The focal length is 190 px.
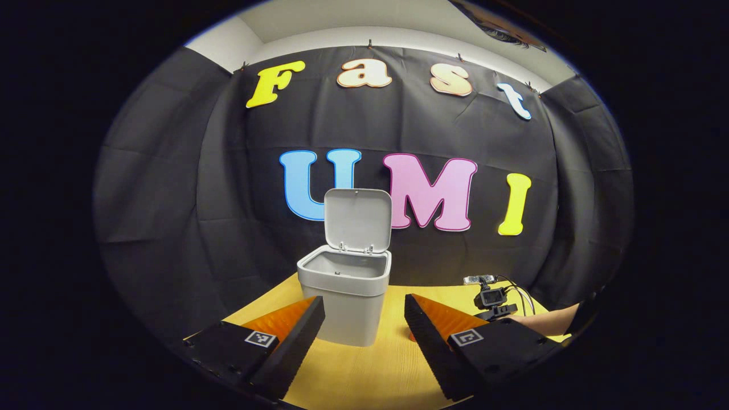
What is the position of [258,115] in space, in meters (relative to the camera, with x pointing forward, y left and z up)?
(0.644, 0.503, 0.506)

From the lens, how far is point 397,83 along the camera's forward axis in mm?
580

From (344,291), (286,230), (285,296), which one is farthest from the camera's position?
(286,230)

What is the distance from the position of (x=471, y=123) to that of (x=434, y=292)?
839 millimetres

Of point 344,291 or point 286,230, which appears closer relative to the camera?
point 344,291

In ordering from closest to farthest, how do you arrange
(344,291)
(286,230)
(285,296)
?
(344,291)
(285,296)
(286,230)

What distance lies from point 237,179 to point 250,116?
0.362m

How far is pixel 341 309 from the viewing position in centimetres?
35.3

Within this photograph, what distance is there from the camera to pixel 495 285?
26.47 inches

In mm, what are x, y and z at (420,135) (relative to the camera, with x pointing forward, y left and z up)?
(609, -208, 319)

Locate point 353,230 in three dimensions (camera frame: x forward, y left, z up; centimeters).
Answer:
(53.2, 3.3, -7.0)

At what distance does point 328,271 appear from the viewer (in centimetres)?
55.3

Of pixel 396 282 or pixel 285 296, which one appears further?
pixel 396 282

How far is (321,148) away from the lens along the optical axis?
664 millimetres

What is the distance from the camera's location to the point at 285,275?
2.776 feet

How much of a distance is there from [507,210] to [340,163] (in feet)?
2.391

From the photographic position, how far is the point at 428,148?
2.016ft

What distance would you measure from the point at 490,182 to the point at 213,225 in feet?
4.055

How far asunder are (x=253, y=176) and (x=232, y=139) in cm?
26.0

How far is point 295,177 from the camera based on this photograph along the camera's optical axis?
68.8 cm

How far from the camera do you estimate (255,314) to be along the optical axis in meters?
0.459

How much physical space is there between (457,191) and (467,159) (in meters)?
0.149
